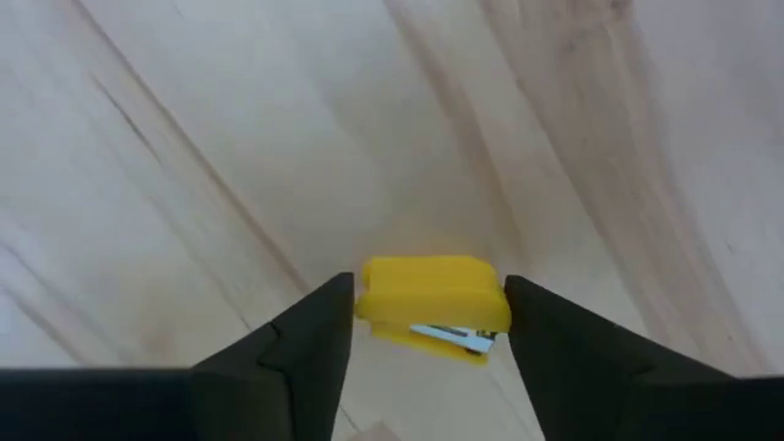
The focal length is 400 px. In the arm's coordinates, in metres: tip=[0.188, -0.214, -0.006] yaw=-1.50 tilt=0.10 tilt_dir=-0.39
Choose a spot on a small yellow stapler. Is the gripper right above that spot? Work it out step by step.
Small yellow stapler: at (431, 294)
Where the gripper would land: (430, 290)
Error right in the picture ≈ -0.002 m
Error up in the picture ≈ 0.007 m
Picture right, in the arm's axes = (cos(yaw), sin(yaw)) = (cos(-1.50), sin(-1.50)) = (0.071, -0.997)
Picture up, in the arm's axes = (-sin(yaw), cos(yaw)) = (0.997, 0.071)
Move = error right × picture right + error up × picture up = -0.002 × (0.071, -0.997) + 0.007 × (0.997, 0.071) = (0.007, 0.002) m
Goal = tip + move = (0.188, -0.214) + (0.007, 0.002) = (0.195, -0.212) m
Length of the move = √(0.007² + 0.002²) = 0.007 m
Lined up (within 0.02 m)? 0.007 < 0.02, so yes
